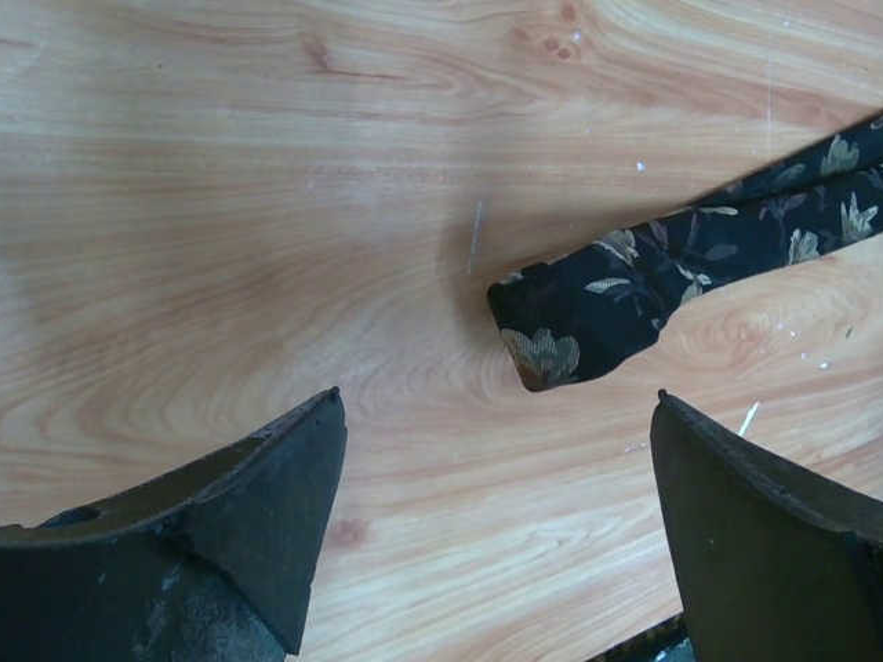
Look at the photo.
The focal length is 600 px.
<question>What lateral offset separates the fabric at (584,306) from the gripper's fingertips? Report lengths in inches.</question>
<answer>1.0 in to the right or so.</answer>
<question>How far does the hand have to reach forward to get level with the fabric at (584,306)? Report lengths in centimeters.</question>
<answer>Around 3.2 cm forward.</answer>
